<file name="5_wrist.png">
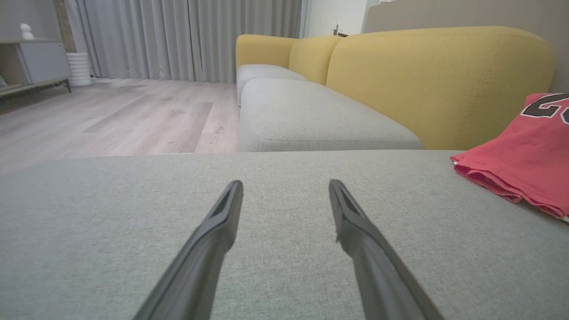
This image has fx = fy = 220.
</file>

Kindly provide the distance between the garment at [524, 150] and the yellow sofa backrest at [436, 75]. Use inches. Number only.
19.4

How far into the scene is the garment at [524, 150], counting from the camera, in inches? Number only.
12.0

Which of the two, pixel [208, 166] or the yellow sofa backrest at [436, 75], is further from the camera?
yellow sofa backrest at [436, 75]

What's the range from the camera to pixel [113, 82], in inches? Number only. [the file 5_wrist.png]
109.1

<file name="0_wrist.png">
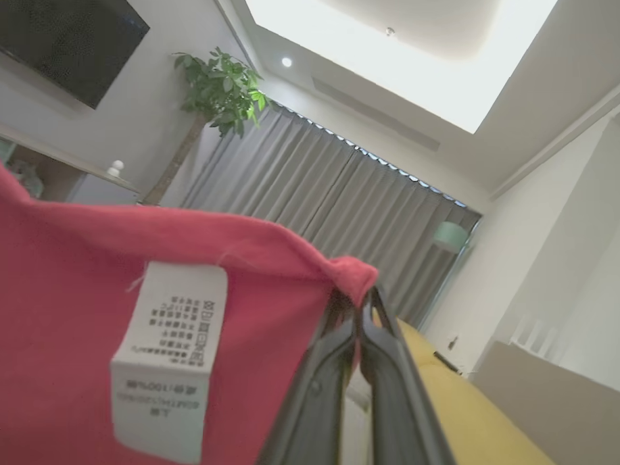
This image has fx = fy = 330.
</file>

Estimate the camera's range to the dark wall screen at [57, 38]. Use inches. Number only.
85.6

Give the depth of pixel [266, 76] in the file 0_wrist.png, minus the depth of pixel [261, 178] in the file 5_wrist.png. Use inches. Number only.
148.1

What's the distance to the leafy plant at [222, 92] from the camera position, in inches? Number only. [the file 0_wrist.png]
124.0

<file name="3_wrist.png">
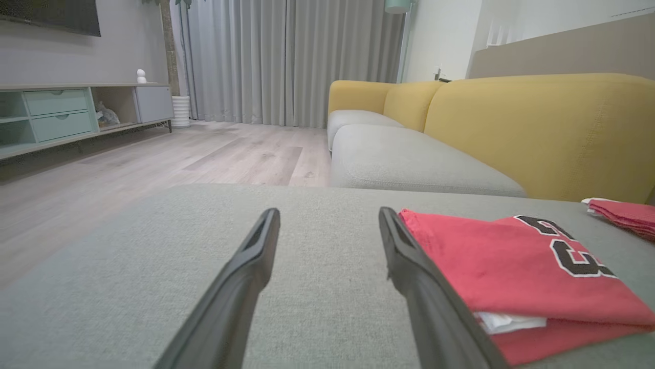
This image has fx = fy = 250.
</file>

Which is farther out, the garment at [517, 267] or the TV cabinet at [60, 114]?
TV cabinet

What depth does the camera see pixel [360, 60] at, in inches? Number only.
133.0

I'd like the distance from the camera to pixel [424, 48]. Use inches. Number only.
98.5

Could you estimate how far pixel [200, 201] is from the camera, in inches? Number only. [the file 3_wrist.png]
16.2

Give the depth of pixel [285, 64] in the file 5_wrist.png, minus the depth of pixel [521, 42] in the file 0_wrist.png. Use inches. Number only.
29.0

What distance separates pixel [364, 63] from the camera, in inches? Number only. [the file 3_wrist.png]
134.0

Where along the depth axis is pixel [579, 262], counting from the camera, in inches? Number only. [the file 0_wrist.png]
54.9

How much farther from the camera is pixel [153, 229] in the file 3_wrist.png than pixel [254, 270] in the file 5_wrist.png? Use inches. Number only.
6.1

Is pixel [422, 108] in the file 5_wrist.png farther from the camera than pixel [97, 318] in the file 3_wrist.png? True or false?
true

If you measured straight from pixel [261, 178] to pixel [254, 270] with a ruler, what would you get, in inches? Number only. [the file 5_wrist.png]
5.4

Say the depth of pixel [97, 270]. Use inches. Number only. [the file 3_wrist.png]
9.9

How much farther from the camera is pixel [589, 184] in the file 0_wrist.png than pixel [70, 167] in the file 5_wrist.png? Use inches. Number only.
45.3

